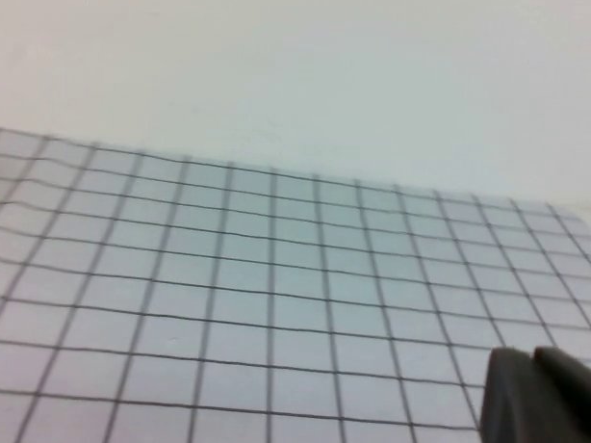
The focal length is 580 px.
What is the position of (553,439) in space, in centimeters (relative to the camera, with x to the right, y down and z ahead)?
(3.7, 3.1, 8.3)

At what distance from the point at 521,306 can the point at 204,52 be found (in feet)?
1.270

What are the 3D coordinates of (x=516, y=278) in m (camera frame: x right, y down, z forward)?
(0.217, 0.056, 0.576)

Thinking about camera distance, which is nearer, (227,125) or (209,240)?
(209,240)

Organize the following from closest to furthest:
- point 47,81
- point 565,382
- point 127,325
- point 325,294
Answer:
point 565,382 → point 127,325 → point 325,294 → point 47,81

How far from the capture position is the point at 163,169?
24.33 inches

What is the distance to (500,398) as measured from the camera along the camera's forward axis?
0.104 m

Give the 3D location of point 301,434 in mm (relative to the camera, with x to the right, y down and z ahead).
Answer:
(4, 139, 379)

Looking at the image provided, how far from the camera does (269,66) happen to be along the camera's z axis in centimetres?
59.0

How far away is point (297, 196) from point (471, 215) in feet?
0.661

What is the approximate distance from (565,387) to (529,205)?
65.9 centimetres

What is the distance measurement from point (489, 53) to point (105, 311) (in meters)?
0.436

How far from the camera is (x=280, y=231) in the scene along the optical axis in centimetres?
56.5

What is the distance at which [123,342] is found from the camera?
1.361 ft

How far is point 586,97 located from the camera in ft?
2.033

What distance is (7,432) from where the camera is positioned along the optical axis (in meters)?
0.341

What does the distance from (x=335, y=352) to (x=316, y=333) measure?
0.023 m

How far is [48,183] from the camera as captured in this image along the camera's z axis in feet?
1.830

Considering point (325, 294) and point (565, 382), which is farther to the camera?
point (325, 294)

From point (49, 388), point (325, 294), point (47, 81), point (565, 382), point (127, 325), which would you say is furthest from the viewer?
point (47, 81)

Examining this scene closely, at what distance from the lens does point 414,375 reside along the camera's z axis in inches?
17.34
